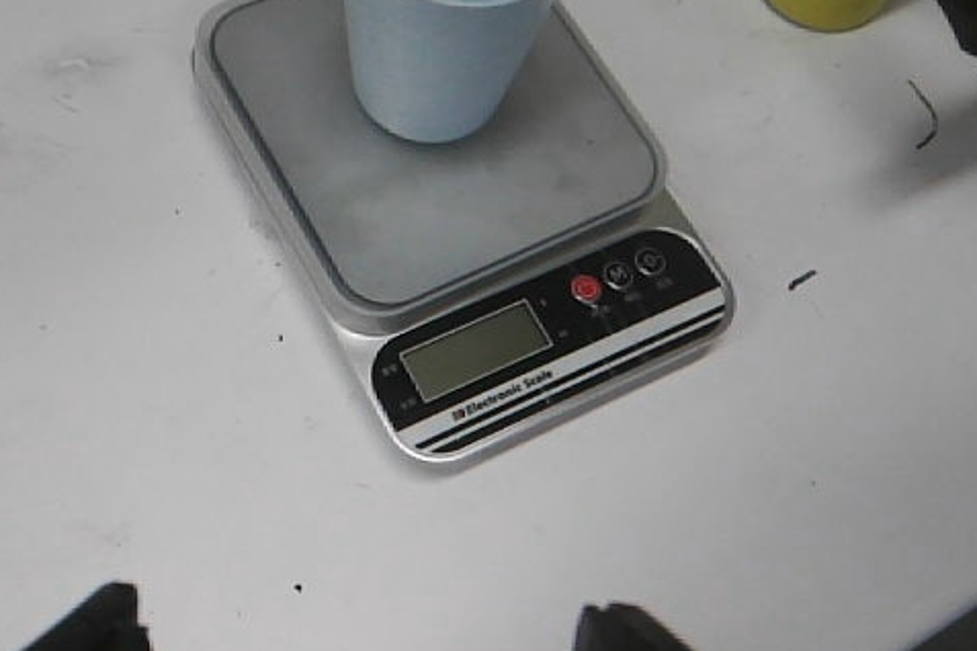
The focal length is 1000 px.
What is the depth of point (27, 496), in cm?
35.1
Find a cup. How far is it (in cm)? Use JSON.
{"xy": [435, 52], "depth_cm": 31.5}
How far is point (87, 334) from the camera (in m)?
0.375
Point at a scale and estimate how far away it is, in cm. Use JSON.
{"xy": [508, 275], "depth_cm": 36.9}
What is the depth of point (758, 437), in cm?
38.5
